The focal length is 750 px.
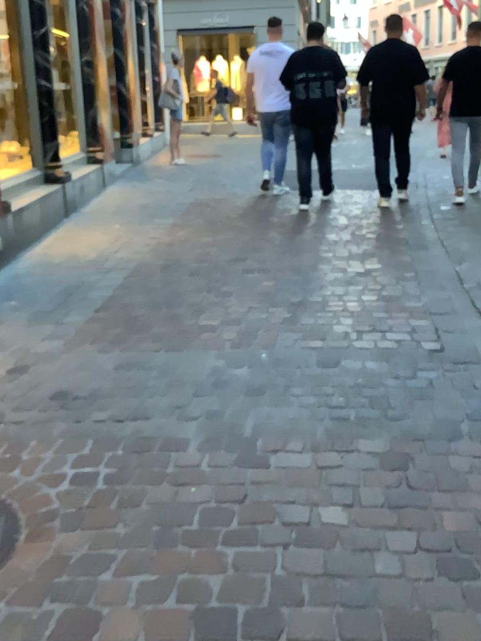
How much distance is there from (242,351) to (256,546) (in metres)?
1.58

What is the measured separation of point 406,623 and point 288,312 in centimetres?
247

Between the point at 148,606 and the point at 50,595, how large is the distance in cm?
27

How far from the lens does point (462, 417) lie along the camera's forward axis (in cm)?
280

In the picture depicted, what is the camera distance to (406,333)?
3711mm

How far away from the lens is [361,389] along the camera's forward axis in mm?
3088

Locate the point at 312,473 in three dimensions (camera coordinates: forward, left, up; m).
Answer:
(2.44, -0.23, -0.49)

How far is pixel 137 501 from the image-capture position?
7.62 feet

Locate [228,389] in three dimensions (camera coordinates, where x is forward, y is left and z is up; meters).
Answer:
(3.14, 0.05, -0.29)

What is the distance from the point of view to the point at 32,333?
3.96m

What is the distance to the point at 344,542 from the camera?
6.76 ft

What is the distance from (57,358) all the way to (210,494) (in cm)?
153

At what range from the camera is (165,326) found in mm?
3969

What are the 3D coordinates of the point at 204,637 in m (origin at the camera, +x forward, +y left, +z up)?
(1.74, 0.08, -0.72)

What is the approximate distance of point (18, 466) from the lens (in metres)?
2.61

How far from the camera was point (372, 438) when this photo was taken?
2.67 meters
